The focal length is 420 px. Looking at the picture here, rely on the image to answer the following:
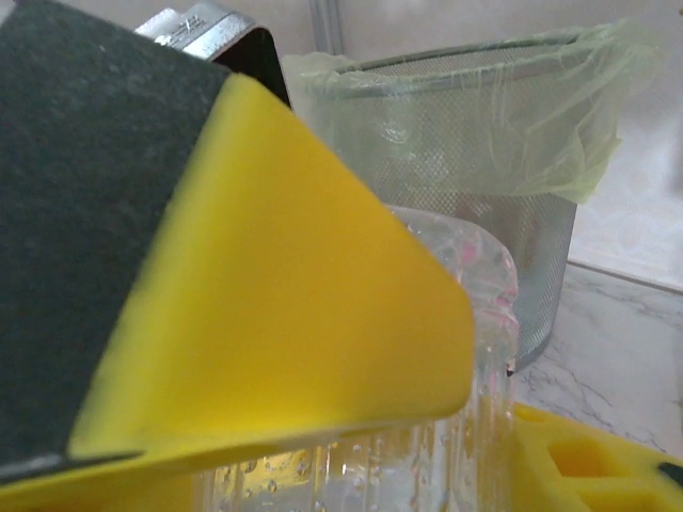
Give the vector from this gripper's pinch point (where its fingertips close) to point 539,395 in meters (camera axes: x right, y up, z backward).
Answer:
(0.180, -0.088, -0.287)

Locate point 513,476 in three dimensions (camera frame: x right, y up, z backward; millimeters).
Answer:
(27, -33, -64)

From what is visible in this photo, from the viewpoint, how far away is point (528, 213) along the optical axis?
1.035ft

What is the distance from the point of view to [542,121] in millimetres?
262

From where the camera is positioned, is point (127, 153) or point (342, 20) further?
point (342, 20)

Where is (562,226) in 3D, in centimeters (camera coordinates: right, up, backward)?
(18.8, 2.8, -35.5)

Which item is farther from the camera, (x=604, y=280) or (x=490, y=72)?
(x=604, y=280)

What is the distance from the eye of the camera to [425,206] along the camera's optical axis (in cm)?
31.6

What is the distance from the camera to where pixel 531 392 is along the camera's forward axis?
15.15 inches

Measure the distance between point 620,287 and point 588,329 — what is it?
0.319 ft

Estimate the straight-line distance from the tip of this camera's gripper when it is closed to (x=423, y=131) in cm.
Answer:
22.7

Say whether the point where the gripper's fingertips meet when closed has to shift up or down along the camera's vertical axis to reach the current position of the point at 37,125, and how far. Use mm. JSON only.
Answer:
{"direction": "up", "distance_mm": 48}

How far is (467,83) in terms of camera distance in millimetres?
252

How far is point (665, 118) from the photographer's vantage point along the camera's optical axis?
425 millimetres

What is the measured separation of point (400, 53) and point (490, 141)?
45.0cm

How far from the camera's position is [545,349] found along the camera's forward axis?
43.0 cm

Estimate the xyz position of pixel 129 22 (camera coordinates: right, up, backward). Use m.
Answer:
(-0.278, 0.311, -0.547)

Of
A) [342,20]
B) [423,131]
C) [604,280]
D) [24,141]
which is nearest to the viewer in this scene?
[24,141]

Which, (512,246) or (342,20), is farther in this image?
(342,20)

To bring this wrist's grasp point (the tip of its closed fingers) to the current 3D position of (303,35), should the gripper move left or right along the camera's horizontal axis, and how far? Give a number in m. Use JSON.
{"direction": "left", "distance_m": 0.065}

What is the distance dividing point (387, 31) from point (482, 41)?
172mm

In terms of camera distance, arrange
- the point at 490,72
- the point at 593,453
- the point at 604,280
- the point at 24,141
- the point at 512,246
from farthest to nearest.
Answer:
the point at 604,280 → the point at 512,246 → the point at 490,72 → the point at 593,453 → the point at 24,141

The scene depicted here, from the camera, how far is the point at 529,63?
248 millimetres

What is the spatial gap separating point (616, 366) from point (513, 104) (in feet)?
0.945

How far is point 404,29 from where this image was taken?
0.620 metres

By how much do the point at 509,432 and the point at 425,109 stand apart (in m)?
0.233

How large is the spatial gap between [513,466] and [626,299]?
51.3 centimetres
